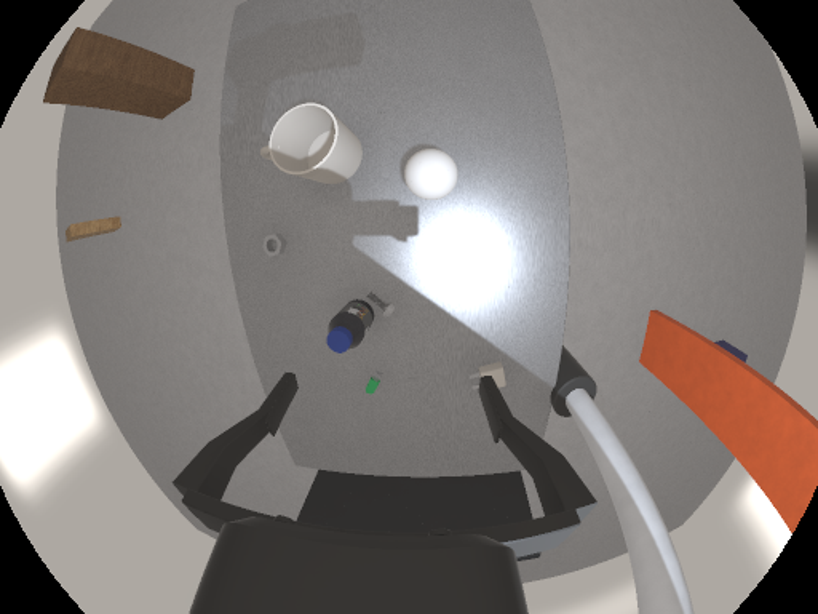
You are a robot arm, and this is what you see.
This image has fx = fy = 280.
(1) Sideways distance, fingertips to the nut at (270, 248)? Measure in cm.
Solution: Left: 20.5 cm
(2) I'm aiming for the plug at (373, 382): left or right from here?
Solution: Left
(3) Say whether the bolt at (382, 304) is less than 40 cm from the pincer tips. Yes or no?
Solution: Yes
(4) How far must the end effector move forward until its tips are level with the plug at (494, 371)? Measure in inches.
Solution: ~9.2 in
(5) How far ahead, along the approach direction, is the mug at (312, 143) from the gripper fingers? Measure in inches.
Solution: ~11.8 in
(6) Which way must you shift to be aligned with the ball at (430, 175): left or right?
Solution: Right
